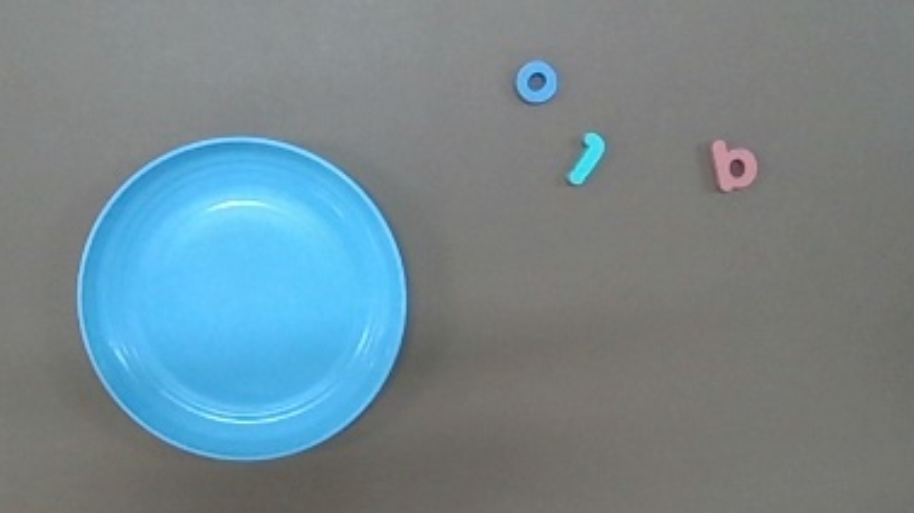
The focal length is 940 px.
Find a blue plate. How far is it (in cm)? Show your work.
Position in the image: (243, 284)
Edge pixels: (78, 298), (405, 298)
Size in pixels = 405 - 78 = 327 px
Real size ~ 19.7 cm
Depth = focal length * real size / size in pixels = 940 * 19.7 / 327 = 56.6 cm
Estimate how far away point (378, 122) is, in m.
0.57
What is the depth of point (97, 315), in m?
0.57
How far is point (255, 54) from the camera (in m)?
0.57
